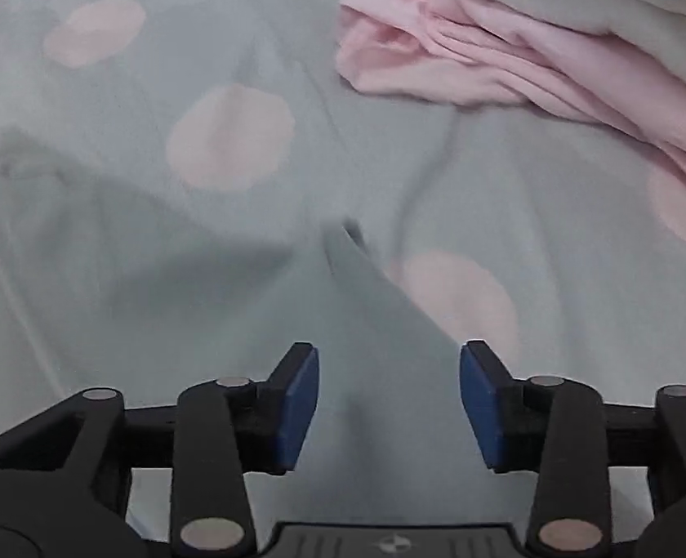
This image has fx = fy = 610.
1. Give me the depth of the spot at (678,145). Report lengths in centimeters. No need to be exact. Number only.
28
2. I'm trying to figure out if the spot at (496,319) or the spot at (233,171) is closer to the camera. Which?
spot at (496,319)
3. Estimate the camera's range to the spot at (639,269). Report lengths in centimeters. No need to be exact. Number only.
26
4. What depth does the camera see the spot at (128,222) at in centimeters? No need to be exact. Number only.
27
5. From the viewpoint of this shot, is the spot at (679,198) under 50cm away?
Yes
